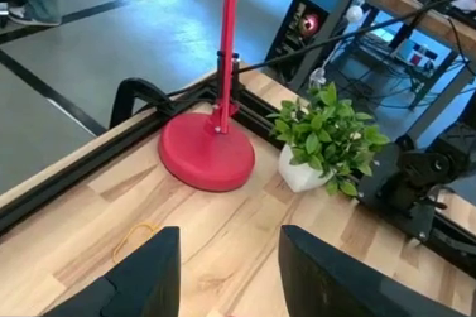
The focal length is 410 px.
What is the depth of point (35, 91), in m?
1.930
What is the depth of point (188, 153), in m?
0.591
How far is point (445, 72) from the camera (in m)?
2.749
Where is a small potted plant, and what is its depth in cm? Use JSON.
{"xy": [330, 135], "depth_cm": 54.5}
